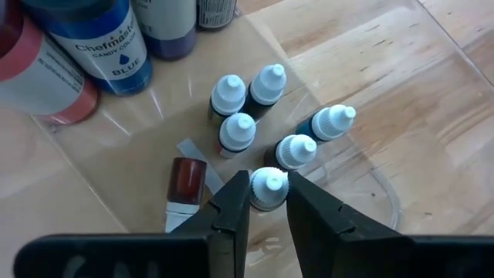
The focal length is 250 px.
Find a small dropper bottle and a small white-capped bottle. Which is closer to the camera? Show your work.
Small dropper bottle: pixel (266, 87), depth ≈ 12.9 cm
Small white-capped bottle: pixel (270, 186), depth ≈ 9.3 cm
Compare the depths: 9.3 < 12.9
Closer to the camera: small white-capped bottle
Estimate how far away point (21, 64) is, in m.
0.089
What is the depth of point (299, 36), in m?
0.189
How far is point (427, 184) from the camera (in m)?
0.184
